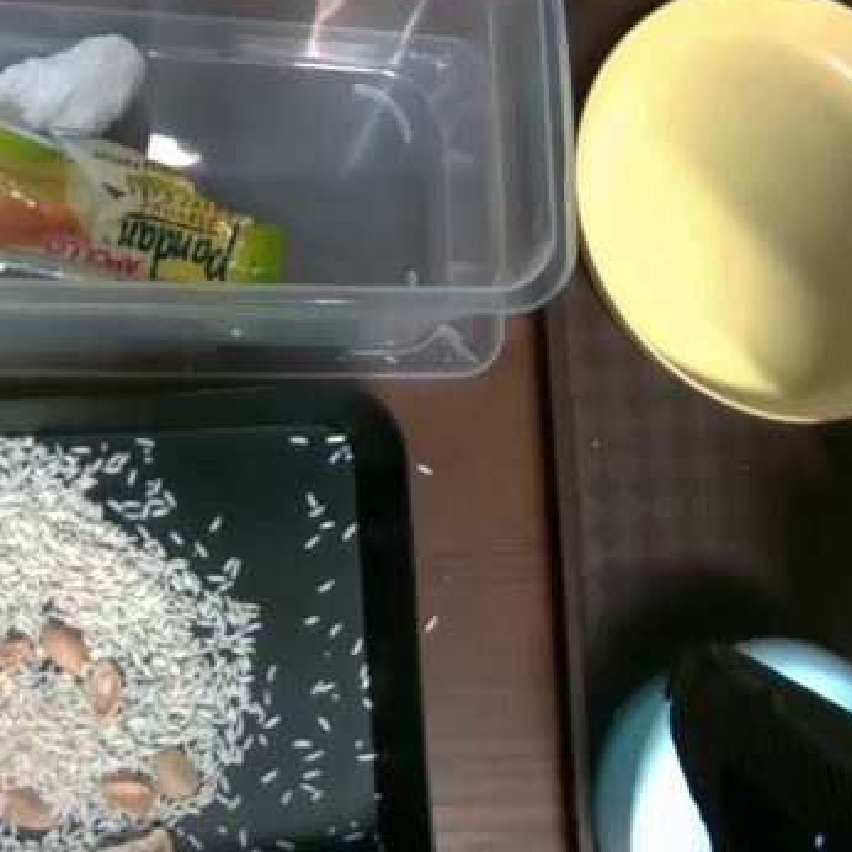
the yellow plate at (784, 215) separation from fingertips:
340 millimetres
